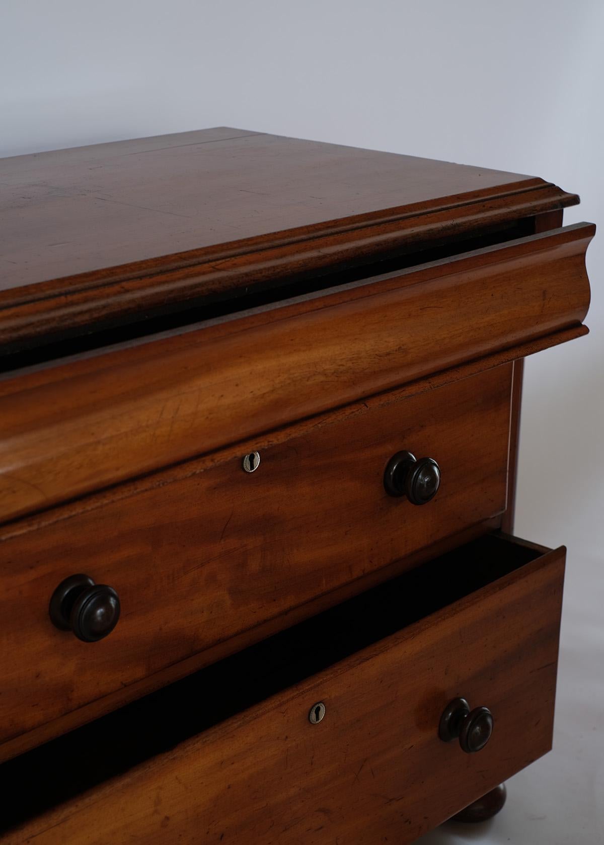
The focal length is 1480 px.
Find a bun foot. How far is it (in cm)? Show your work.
Location: (484, 806)
Endpoints: (452, 821), (507, 791)
Span in pixels = sqrt((507 - 452)^2 + (821 - 791)^2) = 63 px
Actual span: about 7.8 cm
Depth = focal length * actual span / span in pixels = 1480 * 7.8 / 63 = 183.2 cm
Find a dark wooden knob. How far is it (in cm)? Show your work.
Location: (84, 607)
Endpoints: (53, 594), (117, 622)
Span in pixels = sqrt((117 - 53)^2 + (622 - 594)^2) = 70 px
Actual span: about 6.1 cm
Depth = focal length * actual span / span in pixels = 1480 * 6.1 / 70 = 129.0 cm
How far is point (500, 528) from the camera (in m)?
1.68
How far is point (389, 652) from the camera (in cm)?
149.1
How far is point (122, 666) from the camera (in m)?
1.35
